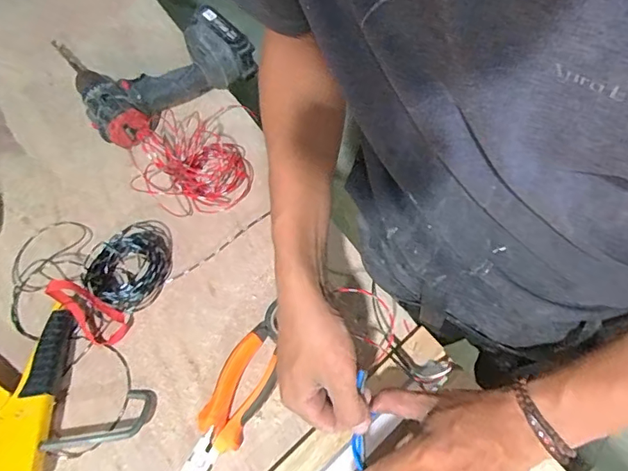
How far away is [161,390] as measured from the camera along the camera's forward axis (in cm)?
51.3

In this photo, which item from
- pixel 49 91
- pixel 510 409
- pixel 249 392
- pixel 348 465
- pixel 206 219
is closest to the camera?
pixel 510 409

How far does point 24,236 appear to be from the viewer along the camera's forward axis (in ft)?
1.943

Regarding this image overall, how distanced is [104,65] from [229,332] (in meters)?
0.453

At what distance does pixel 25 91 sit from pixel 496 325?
2.366 ft

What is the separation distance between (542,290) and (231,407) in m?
0.320

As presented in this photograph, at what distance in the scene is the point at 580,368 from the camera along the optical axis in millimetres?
353

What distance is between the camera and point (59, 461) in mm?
489

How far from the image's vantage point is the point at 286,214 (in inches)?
14.91

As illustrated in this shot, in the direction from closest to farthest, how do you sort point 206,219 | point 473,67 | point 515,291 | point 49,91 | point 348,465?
point 473,67
point 515,291
point 348,465
point 206,219
point 49,91

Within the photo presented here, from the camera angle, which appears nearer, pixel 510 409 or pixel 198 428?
pixel 510 409

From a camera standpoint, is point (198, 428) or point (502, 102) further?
point (198, 428)

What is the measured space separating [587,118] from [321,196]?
0.219 meters

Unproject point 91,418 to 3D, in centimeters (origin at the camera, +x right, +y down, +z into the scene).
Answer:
(-22.5, 17.9, 50.5)

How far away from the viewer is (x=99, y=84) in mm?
623

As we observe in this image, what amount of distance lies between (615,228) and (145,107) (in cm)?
54.9

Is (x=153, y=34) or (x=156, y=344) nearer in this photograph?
(x=156, y=344)

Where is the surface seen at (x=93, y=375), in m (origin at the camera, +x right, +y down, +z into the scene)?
(-0.234, 0.144, 0.524)

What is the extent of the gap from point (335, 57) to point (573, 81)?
136mm

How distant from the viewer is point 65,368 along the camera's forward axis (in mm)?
525

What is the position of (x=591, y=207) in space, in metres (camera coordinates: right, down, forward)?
(0.170, -0.019, 0.287)

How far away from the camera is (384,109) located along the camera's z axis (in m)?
0.303

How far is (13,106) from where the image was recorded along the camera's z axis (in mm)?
666
